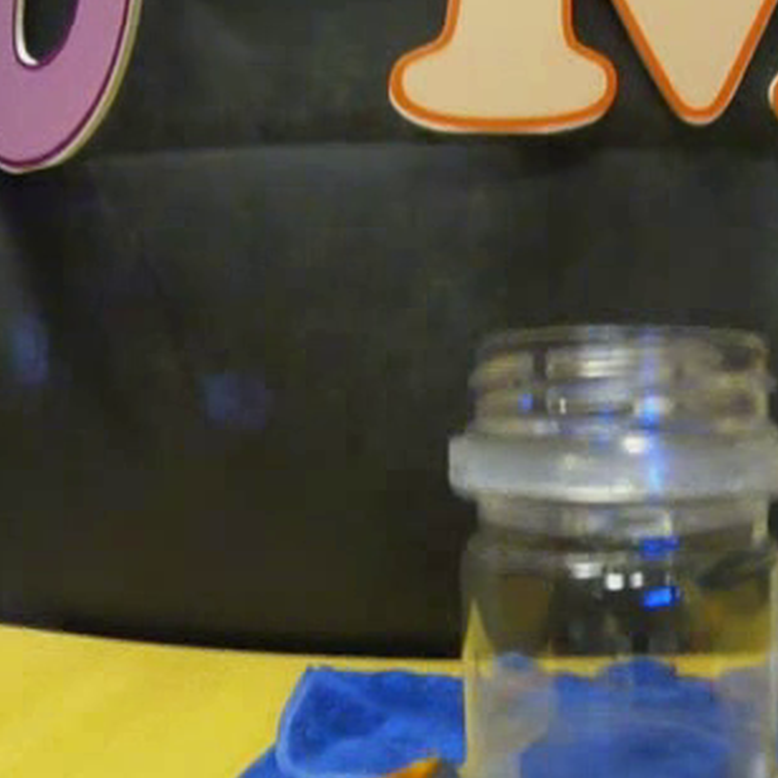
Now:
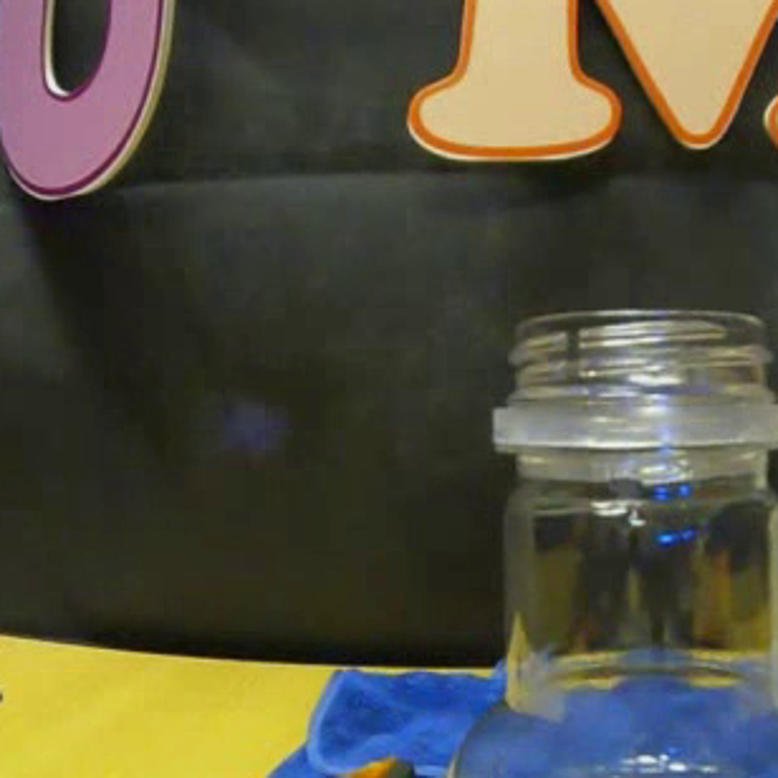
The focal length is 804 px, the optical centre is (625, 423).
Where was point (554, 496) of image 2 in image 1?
[519, 547]
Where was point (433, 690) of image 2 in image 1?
[407, 690]
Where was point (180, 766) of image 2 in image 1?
[149, 764]
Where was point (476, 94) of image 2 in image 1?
[462, 62]
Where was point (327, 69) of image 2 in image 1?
[306, 35]
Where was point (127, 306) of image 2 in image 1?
[96, 283]
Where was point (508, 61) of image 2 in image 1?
[498, 28]
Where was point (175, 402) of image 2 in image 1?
[145, 383]
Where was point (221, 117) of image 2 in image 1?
[194, 85]
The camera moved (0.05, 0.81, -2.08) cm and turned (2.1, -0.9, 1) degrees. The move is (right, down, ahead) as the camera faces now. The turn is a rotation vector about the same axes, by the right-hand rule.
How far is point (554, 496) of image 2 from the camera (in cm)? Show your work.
Same point in image 1: (519, 547)
Lens distortion: too large to triangulate
Estimated depth: about 9.6 cm
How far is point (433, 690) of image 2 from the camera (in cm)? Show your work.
Same point in image 1: (407, 690)
Lens distortion: too large to triangulate
Estimated depth: about 35.8 cm
